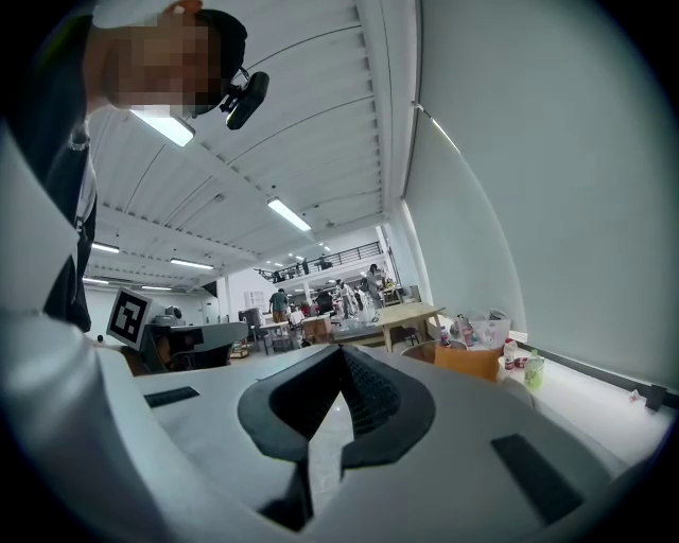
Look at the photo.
In terms of distance to the camera, which is greater: point (218, 251) or point (244, 194)?
=> Point (218, 251)
From the camera, how far is point (226, 232)?
=> Around 2.94 m
Which has the larger depth value, point (407, 235) or point (199, 250)?
=> Point (199, 250)
Point (212, 285) — depth?
=> Around 4.84 m
how far away is point (429, 220) from the camera in this shot
=> Around 1.86 m
How distant is point (218, 251) from point (429, 220)?
=> Around 4.46 m
Roughly how far is point (226, 232) from point (212, 285) in the actual scene?
=> Around 3.22 m
